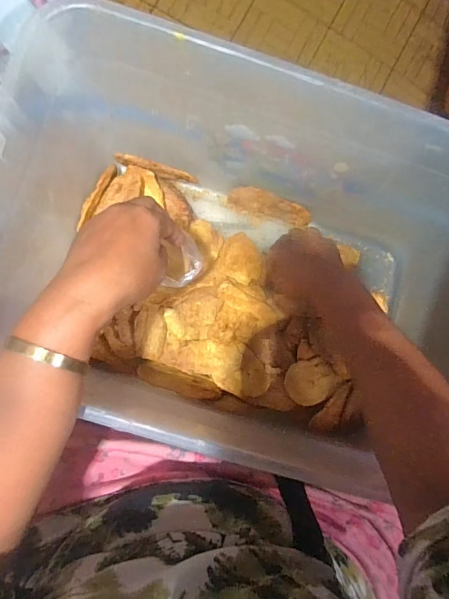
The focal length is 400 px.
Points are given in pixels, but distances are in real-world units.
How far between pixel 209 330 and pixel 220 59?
28.4 centimetres

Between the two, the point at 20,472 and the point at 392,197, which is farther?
the point at 392,197

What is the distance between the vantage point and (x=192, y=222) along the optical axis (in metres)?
0.555

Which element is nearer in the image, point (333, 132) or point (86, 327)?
point (86, 327)

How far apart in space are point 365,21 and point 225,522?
4.274 feet

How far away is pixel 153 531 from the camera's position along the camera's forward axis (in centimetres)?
32.7

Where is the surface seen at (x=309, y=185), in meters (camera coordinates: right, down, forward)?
(0.103, -0.132, 0.492)

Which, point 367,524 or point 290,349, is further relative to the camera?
point 290,349

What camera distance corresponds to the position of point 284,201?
0.551m

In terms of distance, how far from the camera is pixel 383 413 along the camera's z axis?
1.052 feet

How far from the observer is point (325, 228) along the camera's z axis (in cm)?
59.6

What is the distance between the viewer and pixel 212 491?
0.374m

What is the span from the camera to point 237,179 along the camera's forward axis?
544 mm

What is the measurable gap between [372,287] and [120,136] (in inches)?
15.51

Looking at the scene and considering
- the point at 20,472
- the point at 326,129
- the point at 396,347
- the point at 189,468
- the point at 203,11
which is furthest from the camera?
the point at 203,11

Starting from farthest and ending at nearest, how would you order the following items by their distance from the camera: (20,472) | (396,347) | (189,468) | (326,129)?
(189,468), (326,129), (396,347), (20,472)

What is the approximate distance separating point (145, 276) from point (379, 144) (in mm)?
273

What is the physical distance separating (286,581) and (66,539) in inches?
8.06

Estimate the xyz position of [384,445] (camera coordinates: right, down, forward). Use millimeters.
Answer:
(132, 121, 315)

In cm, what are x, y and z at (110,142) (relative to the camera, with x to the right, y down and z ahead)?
(-13.8, -18.7, 51.5)

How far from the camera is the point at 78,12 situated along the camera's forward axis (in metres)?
0.349

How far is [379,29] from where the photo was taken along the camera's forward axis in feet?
3.800

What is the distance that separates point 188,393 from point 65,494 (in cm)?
17.0
